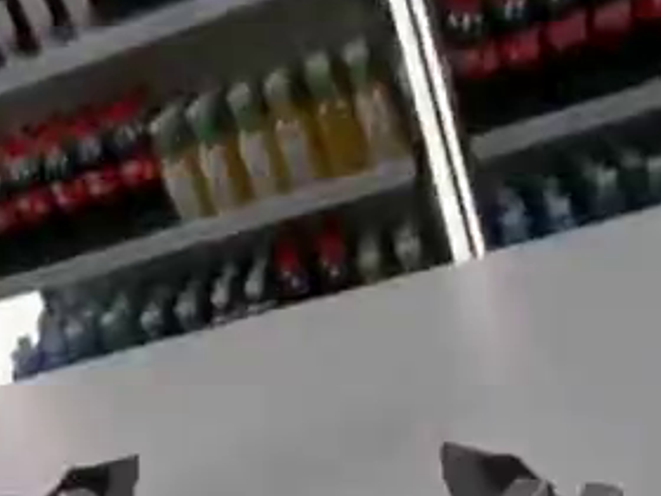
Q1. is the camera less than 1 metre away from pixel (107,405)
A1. Yep

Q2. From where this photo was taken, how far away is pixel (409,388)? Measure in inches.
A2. 18.0 inches

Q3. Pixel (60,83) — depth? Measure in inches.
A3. 65.6 inches

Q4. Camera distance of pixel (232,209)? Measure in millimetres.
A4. 1400 millimetres

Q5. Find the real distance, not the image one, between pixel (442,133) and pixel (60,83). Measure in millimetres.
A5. 885 millimetres

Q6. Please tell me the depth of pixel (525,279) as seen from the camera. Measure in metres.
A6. 0.557 metres

